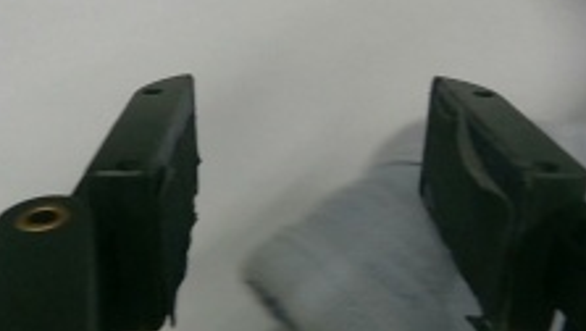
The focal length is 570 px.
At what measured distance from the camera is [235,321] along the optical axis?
151 millimetres

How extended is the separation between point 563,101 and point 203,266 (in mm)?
122

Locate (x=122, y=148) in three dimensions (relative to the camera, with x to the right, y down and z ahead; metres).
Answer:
(-0.026, -0.003, 0.086)

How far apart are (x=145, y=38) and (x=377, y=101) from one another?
0.254ft

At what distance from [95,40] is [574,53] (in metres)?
0.16

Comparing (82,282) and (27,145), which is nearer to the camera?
(82,282)

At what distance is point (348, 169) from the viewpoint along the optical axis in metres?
0.17

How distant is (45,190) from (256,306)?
0.227 feet

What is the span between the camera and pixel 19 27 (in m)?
0.18

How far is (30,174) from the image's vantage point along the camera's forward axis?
164 mm

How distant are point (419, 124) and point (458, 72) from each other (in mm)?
25

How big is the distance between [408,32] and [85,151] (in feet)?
0.36

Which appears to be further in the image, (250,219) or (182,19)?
(182,19)

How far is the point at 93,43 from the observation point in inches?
7.17

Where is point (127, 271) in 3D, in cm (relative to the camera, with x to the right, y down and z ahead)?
(-2.4, 1.5, 8.2)

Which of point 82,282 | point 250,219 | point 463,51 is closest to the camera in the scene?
point 82,282

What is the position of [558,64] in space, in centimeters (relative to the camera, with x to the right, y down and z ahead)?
(8.6, -3.3, 18.6)

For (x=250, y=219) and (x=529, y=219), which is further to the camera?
(x=250, y=219)

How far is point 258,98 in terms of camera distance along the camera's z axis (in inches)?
6.96

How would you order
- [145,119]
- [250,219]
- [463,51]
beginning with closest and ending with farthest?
[145,119]
[250,219]
[463,51]

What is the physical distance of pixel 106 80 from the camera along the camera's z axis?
17.7 cm

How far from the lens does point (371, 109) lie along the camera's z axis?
177 mm

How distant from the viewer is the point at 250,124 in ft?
0.57
